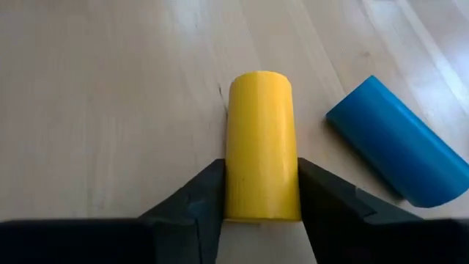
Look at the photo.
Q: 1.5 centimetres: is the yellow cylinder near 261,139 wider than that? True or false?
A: True
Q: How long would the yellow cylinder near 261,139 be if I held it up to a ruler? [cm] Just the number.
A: 6.0
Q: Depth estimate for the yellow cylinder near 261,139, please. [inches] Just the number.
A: 3.6
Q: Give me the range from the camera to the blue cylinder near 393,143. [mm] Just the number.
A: 102
